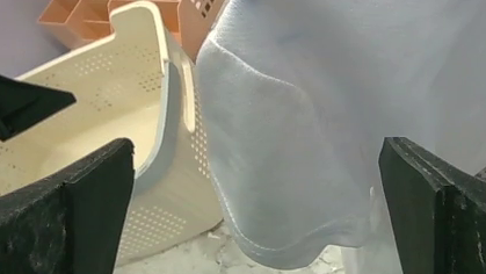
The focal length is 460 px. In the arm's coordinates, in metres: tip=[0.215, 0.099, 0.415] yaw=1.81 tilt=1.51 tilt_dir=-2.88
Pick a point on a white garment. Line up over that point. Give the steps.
White garment: pixel (390, 38)
Going straight down, the gripper lands at: (347, 247)
Gap right in the image ≈ 0.047 m
Gap up in the image ≈ 0.051 m
Image right, in the arm's axes = (cos(yaw), sin(yaw)) = (cos(1.81), sin(1.81)) = (-0.237, 0.972)
Image up, in the arm's axes = (-sin(yaw), cos(yaw)) = (-0.972, -0.237)
Move = gap right × image right + gap up × image up = 0.047 × (-0.237, 0.972) + 0.051 × (-0.972, -0.237) = (-0.061, 0.034) m
New position = tip + move = (0.215, 0.099) + (-0.061, 0.034) = (0.154, 0.133) m
Distance to move = √((-0.061)² + 0.034²) = 0.070 m
Already lined up (within 0.02 m)? 0.070 ≥ 0.02, so no
